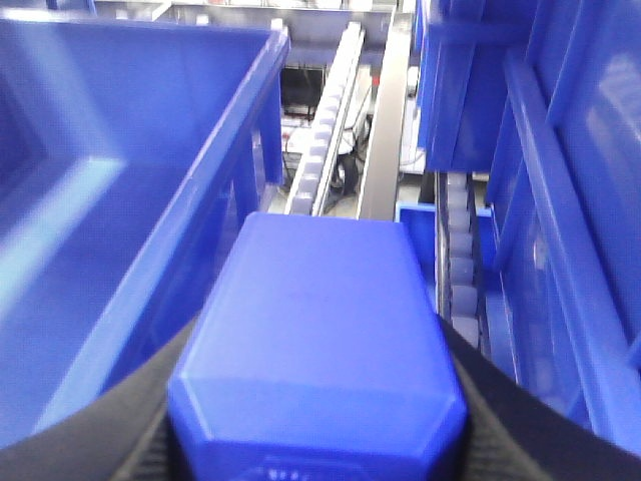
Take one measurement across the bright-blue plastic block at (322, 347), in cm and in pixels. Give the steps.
Real span ≈ 4.4 cm
Edges: (185, 347), (446, 347)
Apparent span = 446 - 185 = 261 px
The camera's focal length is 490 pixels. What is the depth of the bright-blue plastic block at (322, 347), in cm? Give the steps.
Depth = focal length × real span / apparent span = 490 × 4.4 / 261 = 8.3 cm
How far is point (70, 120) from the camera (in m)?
0.583
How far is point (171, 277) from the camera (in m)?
0.257
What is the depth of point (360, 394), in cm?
7.3
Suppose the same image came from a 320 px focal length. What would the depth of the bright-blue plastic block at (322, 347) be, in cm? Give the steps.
Depth = focal length × real span / apparent span = 320 × 4.4 / 261 = 5.4 cm
